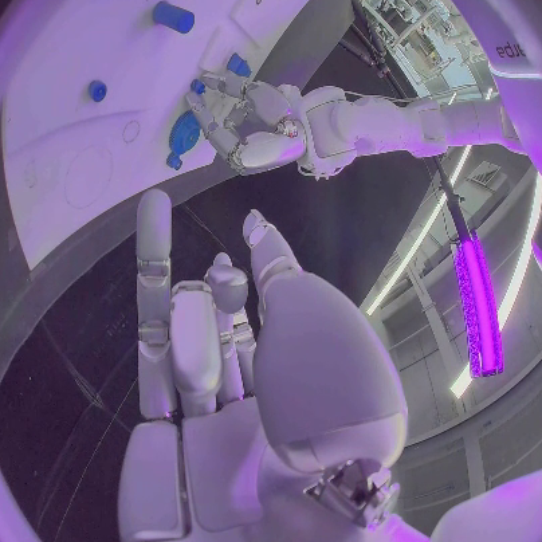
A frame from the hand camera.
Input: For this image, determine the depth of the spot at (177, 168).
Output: I'd estimate 26.6 centimeters.
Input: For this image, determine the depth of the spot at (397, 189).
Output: I'd estimate 105.1 centimeters.
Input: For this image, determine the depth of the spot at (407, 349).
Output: I'd estimate 208.0 centimeters.
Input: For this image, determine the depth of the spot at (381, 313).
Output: I'd estimate 266.8 centimeters.
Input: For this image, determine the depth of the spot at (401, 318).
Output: I'd estimate 237.6 centimeters.
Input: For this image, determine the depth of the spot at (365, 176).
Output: I'd estimate 103.2 centimeters.
